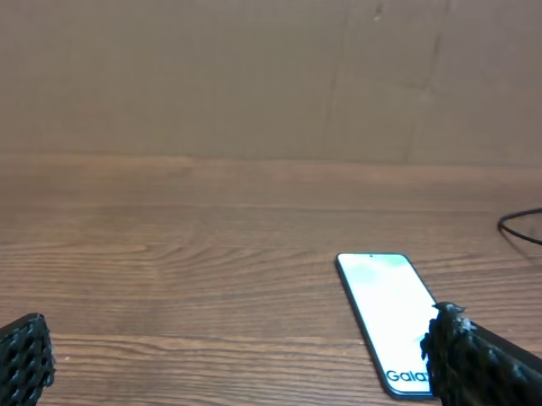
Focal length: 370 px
(1) The phone within 160 millimetres of the fingers' ends? (yes/no)
Solution: No.
